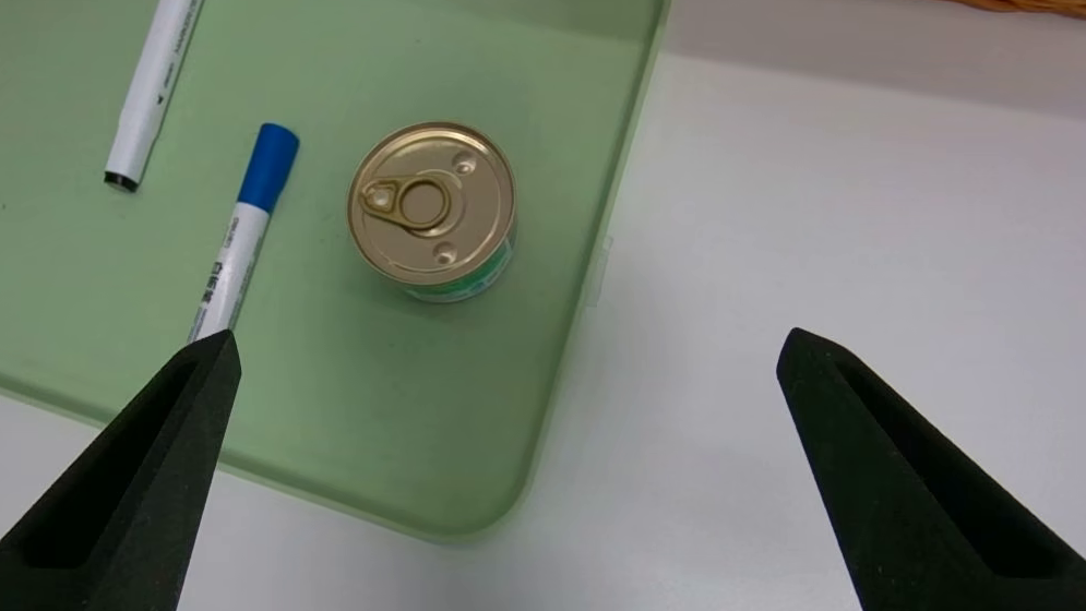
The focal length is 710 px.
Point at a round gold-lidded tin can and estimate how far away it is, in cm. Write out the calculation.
Pixel: (432, 211)
Edge pixels: (347, 212), (514, 212)
Apparent span = 514 - 347 = 167 px
Physical span ≈ 6.5 cm
Distance = focal length · physical span / apparent span = 710 · 6.5 / 167 = 27.6 cm
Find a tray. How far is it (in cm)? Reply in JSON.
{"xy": [15, 276], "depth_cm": 34.5}
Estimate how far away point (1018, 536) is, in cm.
7.5
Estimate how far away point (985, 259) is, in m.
0.268
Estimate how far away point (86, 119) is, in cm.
35.0
